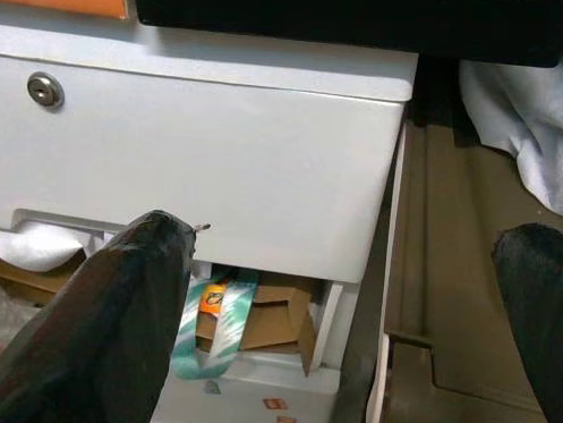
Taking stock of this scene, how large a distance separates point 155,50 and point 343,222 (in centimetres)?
15.7

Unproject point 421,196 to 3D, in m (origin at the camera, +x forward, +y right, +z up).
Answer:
(0.222, 0.069, 0.007)

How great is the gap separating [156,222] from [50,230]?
1.091 ft

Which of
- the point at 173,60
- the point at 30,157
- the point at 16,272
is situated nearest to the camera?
the point at 173,60

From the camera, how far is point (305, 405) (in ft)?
1.495

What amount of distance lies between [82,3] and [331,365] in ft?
1.146

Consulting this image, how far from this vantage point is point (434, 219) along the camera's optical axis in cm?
20.8

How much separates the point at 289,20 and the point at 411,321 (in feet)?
0.500

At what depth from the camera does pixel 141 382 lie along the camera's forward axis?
0.238 ft

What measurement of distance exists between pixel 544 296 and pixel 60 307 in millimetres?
78

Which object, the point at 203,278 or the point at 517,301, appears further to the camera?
the point at 203,278

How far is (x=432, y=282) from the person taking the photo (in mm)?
168

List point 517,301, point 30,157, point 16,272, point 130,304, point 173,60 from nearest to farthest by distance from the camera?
point 130,304
point 517,301
point 173,60
point 30,157
point 16,272

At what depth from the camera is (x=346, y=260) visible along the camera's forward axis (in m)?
0.332

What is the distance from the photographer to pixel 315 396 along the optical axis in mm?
444

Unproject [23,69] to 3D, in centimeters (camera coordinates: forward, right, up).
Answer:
(28.4, -15.3, 8.4)

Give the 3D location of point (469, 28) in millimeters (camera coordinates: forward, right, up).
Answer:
(206, 86, 83)

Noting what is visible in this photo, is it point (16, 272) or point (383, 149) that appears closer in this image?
point (383, 149)

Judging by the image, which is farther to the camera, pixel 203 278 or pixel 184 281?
pixel 203 278

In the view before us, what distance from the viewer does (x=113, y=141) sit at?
305 millimetres

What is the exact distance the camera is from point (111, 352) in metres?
0.062

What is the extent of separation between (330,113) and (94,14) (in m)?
0.134

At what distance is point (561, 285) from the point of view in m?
0.073
